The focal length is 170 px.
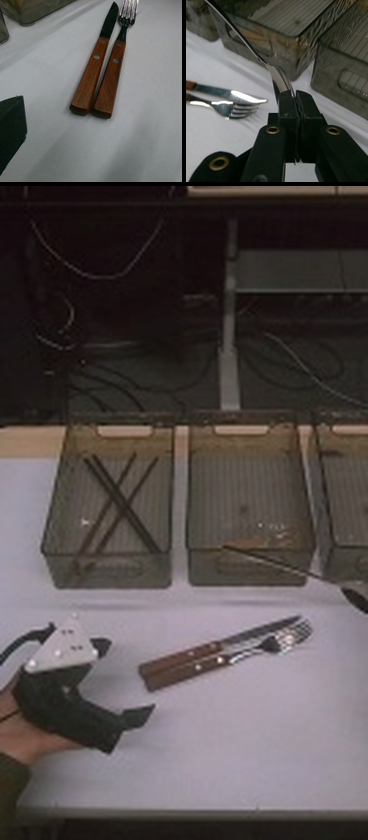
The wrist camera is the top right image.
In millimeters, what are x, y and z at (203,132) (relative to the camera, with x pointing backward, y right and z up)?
(-200, -89, -51)

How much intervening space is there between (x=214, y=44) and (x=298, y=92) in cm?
24.1

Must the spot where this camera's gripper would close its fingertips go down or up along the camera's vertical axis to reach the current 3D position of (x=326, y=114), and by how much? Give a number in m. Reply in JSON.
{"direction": "down", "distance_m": 0.020}

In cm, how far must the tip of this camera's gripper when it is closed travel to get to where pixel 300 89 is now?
11.8

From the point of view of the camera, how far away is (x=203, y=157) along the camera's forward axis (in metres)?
0.183

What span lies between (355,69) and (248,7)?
24.4cm

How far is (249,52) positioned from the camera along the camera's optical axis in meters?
0.246

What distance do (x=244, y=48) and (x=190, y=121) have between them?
126 millimetres

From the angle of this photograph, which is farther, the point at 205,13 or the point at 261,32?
the point at 205,13

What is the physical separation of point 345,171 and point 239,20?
0.204 m

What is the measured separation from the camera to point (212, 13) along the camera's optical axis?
232 mm

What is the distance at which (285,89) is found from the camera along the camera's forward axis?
0.128 meters

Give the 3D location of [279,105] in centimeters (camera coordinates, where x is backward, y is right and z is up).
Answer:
(-8.9, 0.1, -0.8)

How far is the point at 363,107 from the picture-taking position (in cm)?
18.4

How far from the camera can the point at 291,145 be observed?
7.8 centimetres

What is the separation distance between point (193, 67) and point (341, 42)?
0.238 m

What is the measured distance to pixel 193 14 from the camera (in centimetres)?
26.0

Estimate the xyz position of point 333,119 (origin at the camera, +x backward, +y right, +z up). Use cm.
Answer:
(-19.8, 6.8, -3.4)

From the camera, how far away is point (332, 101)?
212mm

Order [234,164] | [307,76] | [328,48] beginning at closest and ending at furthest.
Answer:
[234,164]
[328,48]
[307,76]

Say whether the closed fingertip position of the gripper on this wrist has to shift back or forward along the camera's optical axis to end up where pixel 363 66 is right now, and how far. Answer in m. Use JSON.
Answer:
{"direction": "forward", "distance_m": 0.037}

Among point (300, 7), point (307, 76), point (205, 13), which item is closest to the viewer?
point (307, 76)

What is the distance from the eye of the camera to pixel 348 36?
0.279 metres

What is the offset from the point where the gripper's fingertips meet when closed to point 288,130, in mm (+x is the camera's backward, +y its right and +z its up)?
(35, -3, -10)

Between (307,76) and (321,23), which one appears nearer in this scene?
(321,23)

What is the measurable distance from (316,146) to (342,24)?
0.180 m

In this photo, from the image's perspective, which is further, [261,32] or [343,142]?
[261,32]
